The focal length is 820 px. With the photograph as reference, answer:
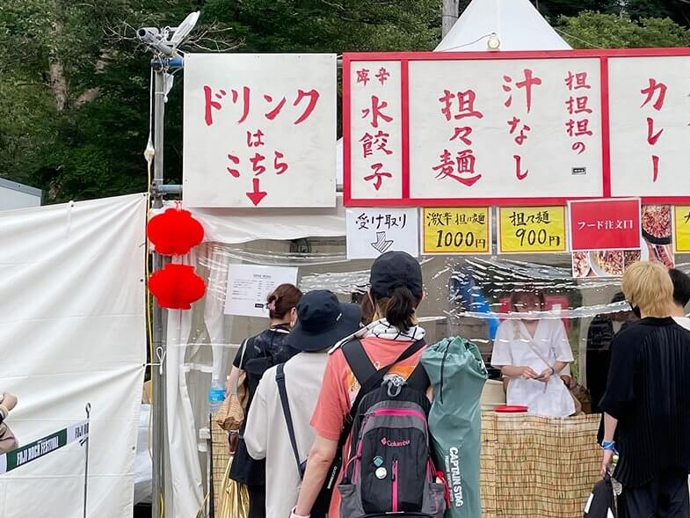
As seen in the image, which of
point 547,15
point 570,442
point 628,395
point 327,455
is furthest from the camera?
point 547,15

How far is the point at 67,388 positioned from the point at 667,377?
333 cm

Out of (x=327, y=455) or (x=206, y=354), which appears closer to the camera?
(x=327, y=455)

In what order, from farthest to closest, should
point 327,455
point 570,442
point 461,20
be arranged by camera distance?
point 461,20, point 570,442, point 327,455

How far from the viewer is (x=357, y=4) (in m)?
13.2

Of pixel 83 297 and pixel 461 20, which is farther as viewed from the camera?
pixel 461 20

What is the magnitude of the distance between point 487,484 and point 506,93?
2240 mm

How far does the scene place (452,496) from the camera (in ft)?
7.11

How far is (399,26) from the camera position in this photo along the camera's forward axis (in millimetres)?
13711

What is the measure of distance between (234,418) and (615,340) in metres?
1.99

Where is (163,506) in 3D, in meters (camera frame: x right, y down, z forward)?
(-1.09, 1.49, 4.99)

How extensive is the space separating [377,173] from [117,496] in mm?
2387

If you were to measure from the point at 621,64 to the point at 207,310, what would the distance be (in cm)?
281

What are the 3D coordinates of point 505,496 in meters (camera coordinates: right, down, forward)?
(0.91, 1.34, 4.48)

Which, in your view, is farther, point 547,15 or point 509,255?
point 547,15

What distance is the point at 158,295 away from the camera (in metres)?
4.79

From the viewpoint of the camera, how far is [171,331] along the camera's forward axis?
4.98m

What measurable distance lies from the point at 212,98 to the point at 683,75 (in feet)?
8.93

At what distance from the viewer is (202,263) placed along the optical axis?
501 cm

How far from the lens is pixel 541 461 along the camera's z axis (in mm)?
4436

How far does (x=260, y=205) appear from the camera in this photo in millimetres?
4841

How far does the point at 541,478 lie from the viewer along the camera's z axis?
443 centimetres

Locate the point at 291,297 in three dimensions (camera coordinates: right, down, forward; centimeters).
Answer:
(-26, 20, 410)
